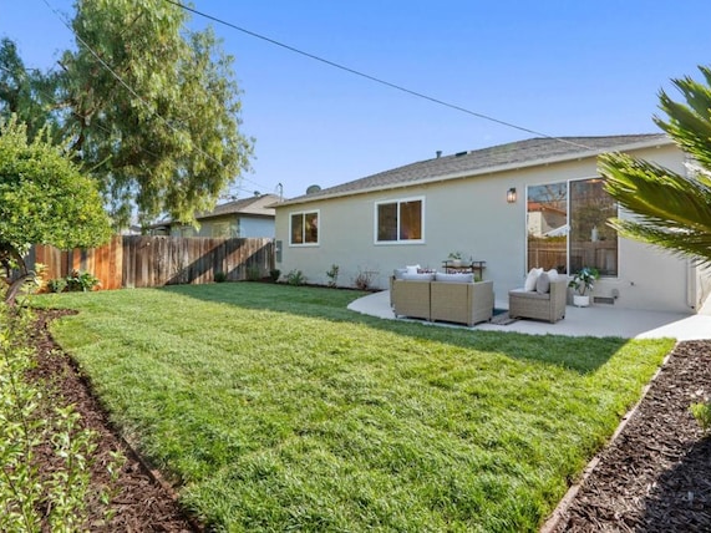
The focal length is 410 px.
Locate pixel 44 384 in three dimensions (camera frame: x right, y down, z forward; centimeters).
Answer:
(-254, 96, 342)

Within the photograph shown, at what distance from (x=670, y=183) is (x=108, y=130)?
13.5 metres

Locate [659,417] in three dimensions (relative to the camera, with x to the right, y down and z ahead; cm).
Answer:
(234, 116, 308)

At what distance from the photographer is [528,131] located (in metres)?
10.2

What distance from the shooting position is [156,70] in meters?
11.4

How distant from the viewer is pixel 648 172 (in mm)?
2088

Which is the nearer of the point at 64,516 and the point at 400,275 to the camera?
the point at 64,516

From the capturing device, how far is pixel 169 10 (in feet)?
35.8

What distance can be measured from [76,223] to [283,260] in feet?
34.5

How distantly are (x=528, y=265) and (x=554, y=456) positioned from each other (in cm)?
725

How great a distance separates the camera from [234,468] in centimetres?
240

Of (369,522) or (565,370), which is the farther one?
(565,370)

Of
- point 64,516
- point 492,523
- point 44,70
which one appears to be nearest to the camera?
point 64,516

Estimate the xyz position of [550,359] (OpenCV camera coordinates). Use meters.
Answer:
(2.12, 1.00, 4.36)

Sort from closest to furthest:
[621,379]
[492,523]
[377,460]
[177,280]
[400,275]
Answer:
[492,523] → [377,460] → [621,379] → [400,275] → [177,280]

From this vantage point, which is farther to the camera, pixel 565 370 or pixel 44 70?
pixel 44 70

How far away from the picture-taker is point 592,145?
28.9ft

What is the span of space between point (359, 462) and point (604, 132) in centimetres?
1110

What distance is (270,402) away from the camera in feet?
10.9

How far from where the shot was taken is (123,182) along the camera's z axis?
42.5 ft

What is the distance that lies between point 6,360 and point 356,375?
2.63m

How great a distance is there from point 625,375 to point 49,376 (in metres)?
5.66

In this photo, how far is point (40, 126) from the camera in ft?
34.5
